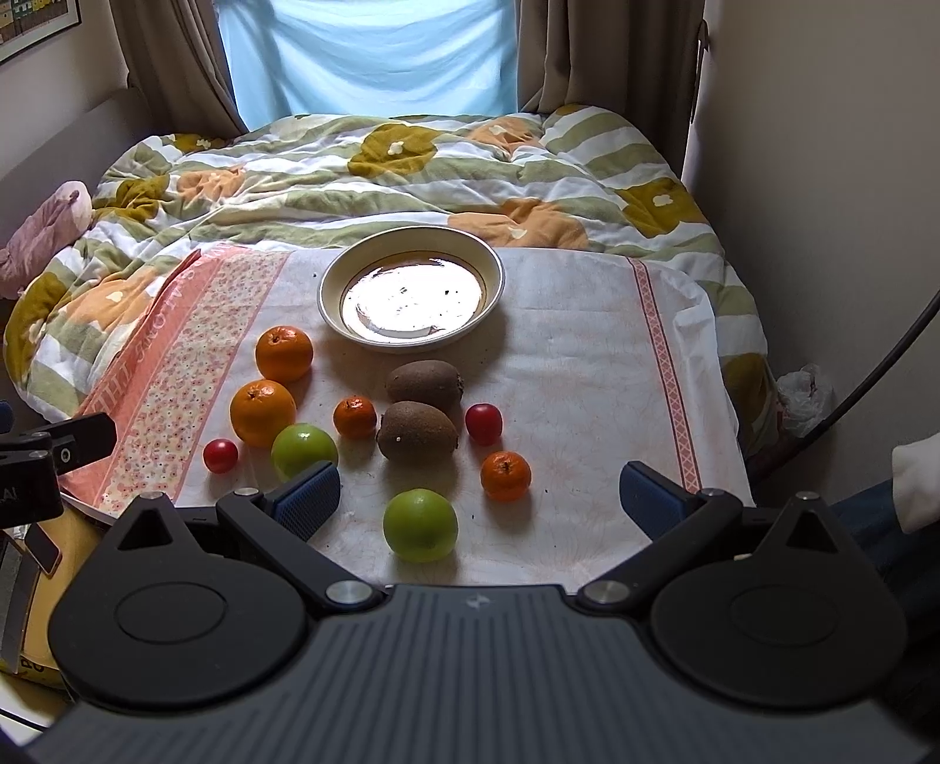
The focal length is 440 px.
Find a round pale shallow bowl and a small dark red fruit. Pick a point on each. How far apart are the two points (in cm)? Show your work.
Round pale shallow bowl: at (458, 245), depth ≈ 51.1 cm
Small dark red fruit: at (484, 420), depth ≈ 35.5 cm
Gap in the image plane ≈ 18.8 cm
Depth gap = 51.1 − 35.5 = 15.6 cm
Total distance = √(gap in the image plane² + depth gap²) = √(18.8² + 15.6²) = 24.4 cm
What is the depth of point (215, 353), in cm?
43.7
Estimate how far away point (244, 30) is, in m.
1.18
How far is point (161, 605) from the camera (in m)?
0.04
